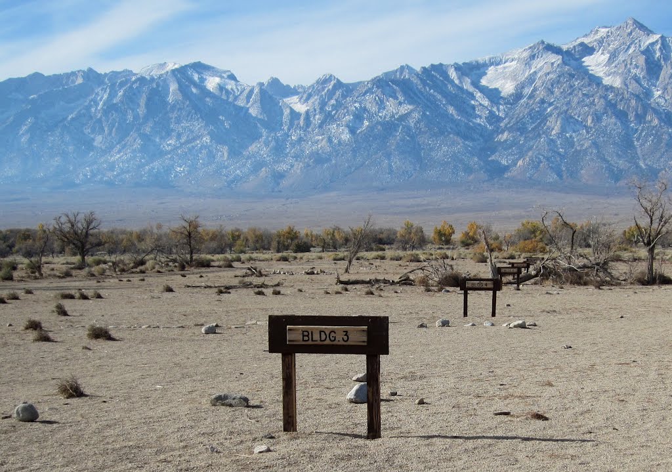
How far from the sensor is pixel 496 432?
7727 mm

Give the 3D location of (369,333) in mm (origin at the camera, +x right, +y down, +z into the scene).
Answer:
(306, 904, 7426)

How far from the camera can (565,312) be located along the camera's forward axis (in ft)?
67.2

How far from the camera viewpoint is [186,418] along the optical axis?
28.3 ft

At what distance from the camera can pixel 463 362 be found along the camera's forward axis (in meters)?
12.3

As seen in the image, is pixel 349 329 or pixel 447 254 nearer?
pixel 349 329

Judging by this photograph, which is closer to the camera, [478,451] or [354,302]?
[478,451]

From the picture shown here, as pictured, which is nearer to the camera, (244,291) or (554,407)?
(554,407)

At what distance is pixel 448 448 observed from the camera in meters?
7.16

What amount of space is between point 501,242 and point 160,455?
201 feet

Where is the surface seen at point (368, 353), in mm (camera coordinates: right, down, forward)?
(301, 1090, 7453)

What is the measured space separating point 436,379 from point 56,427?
4936 mm

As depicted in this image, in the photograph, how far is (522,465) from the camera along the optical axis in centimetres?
662

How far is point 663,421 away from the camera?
26.5 feet

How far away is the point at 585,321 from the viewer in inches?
715

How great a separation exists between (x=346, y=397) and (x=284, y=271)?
31.1 metres

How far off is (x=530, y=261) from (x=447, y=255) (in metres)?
17.1

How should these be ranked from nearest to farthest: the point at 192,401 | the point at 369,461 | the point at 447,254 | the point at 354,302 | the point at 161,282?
the point at 369,461, the point at 192,401, the point at 354,302, the point at 161,282, the point at 447,254

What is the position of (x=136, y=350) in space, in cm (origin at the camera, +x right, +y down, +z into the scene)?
(-361, 207, 1451)

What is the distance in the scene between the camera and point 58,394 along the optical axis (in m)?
10.2

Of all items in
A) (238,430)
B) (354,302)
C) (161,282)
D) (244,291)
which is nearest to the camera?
(238,430)

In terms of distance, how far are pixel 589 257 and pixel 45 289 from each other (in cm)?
2218

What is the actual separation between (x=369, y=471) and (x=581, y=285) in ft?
82.9
